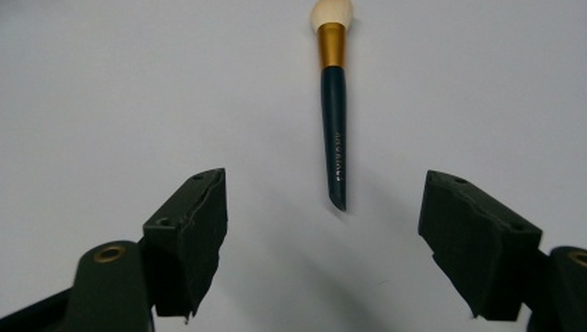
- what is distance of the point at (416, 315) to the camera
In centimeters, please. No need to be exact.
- About 14 centimeters
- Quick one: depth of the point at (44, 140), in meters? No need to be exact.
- About 0.20 meters
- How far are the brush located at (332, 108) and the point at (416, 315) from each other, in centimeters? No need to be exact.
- About 12 centimeters
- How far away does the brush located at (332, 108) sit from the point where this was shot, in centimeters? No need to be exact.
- About 19 centimeters
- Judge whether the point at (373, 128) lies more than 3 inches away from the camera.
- Yep
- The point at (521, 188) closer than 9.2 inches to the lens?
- Yep
